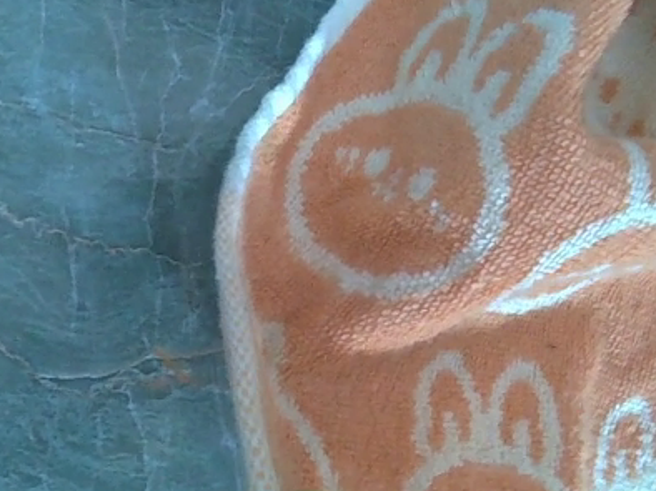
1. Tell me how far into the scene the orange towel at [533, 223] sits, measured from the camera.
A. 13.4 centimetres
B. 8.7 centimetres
A
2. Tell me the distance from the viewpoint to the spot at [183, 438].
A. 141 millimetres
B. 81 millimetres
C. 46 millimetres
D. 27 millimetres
A
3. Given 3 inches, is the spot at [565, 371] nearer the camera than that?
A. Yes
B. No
B
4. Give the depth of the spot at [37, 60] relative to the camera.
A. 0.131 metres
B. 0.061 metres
A
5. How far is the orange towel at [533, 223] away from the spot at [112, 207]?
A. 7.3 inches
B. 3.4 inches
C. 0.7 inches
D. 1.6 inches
B
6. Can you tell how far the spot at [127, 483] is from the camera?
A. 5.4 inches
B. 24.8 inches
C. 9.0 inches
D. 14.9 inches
A
